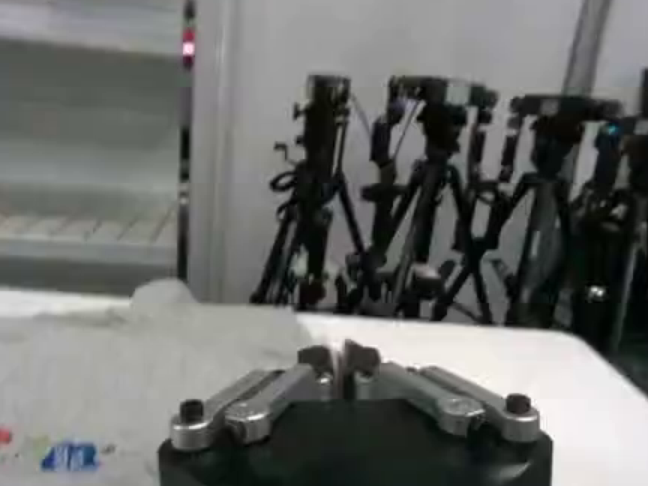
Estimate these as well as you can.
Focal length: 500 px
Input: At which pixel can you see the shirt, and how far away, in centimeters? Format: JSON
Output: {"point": [21, 378], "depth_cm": 39.6}
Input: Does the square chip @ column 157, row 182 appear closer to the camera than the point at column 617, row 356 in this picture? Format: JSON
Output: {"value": null}
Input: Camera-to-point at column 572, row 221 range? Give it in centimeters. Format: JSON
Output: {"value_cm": 111.3}
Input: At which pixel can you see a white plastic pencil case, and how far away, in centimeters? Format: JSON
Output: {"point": null, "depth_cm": null}
